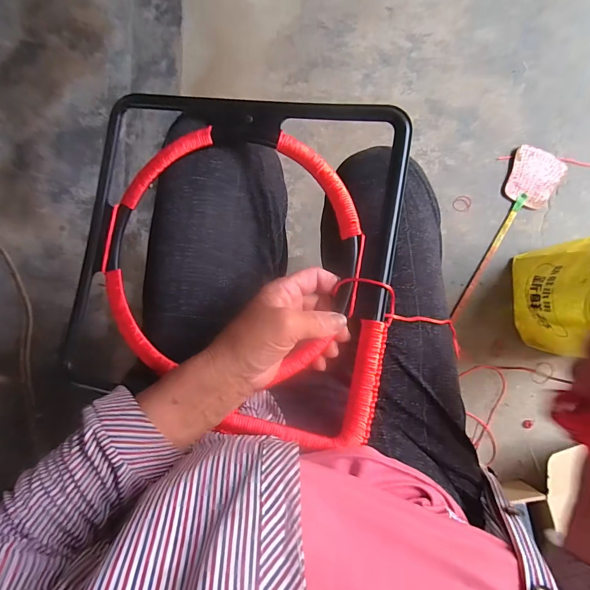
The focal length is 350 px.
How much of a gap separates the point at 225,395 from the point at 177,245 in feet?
0.528

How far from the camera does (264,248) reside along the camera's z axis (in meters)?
0.412

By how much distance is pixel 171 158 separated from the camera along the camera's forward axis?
36.6 cm

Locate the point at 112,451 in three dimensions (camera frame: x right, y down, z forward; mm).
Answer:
(-139, 119, 263)

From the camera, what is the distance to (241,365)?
0.276 meters

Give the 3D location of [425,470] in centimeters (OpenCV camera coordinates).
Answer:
(11.5, 15.4, 30.5)

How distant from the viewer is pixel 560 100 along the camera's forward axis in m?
0.812

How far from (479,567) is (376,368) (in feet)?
0.483

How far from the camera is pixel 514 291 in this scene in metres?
0.728

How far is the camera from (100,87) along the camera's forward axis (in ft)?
3.046

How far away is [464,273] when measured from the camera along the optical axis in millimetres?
761

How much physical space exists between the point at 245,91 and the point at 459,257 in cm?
63.3

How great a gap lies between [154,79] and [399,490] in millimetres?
1005

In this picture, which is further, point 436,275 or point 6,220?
point 6,220

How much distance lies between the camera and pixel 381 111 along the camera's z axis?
0.330 meters

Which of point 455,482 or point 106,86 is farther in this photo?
point 106,86

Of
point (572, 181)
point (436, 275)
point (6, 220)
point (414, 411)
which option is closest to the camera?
point (414, 411)

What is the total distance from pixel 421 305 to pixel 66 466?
346mm

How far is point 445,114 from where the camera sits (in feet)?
2.681

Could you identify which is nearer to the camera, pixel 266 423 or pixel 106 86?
pixel 266 423

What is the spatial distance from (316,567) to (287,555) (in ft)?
0.057

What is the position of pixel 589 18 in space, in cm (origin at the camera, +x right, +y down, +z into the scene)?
(70.4, -66.0, 82.6)

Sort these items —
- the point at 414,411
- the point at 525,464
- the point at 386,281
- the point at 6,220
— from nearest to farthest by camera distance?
the point at 386,281
the point at 414,411
the point at 525,464
the point at 6,220
